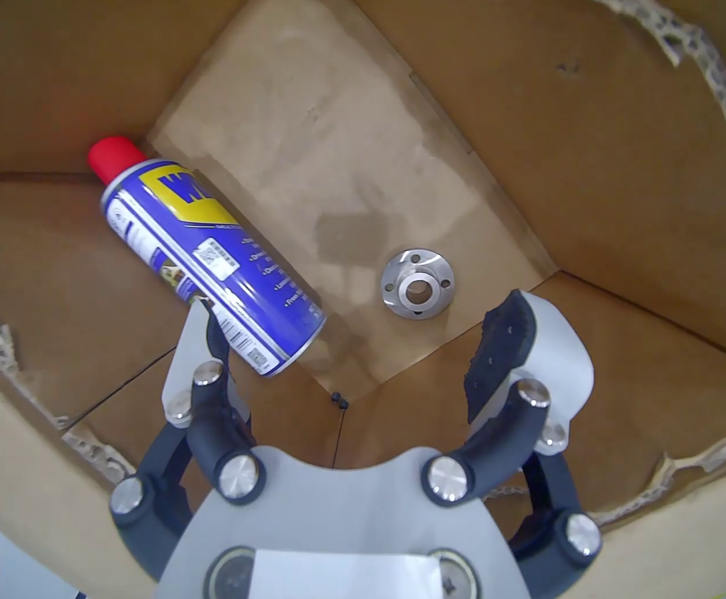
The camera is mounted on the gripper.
<question>From the camera, how far is the point at (x=410, y=144)? Use metres. Round it.</question>
<answer>0.19 meters</answer>
<question>Distance of the point at (x=406, y=402) from the lens? Use metres. Round it.</question>
<answer>0.21 meters</answer>
<question>Distance of the point at (x=487, y=516) from the lens? Use metres. Round it.</question>
<answer>0.05 meters</answer>
<question>Tell me whether the point at (x=352, y=269) is closer to the camera than the point at (x=180, y=506). Reply YES or NO.</question>
<answer>NO</answer>
<question>How far is the point at (x=338, y=5) from me, looking through this camera? Use metres. Round it.</question>
<answer>0.16 meters</answer>
<question>what is distance of the point at (x=609, y=352) to the camera
Use metres. Round it.</question>
<answer>0.13 meters</answer>
